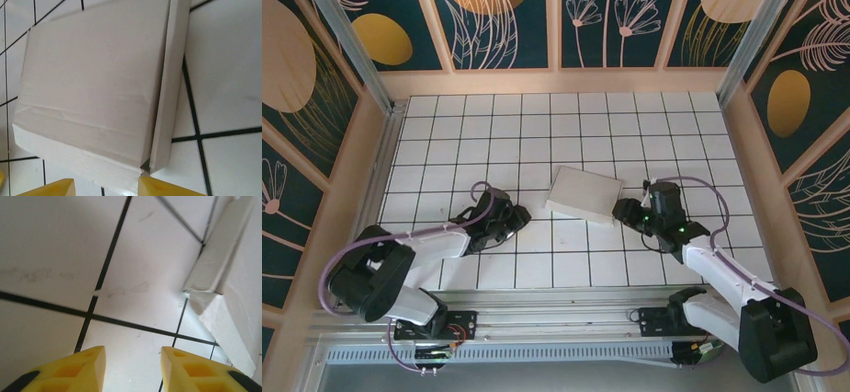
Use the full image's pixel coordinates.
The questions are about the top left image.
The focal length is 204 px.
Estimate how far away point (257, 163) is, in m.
0.128
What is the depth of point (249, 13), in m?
0.136
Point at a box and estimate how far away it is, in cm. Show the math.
Position in the image: (96, 91)
Edges: (85, 177), (111, 1)
Size in the image = √((111 − 85)² + (177 − 1)²) = 178 px
True size ≈ 15.6 cm
Distance from the camera = focal length × true size ÷ size in the image = 204 × 15.6 ÷ 178 = 17.9 cm
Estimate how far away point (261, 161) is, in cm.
12.6
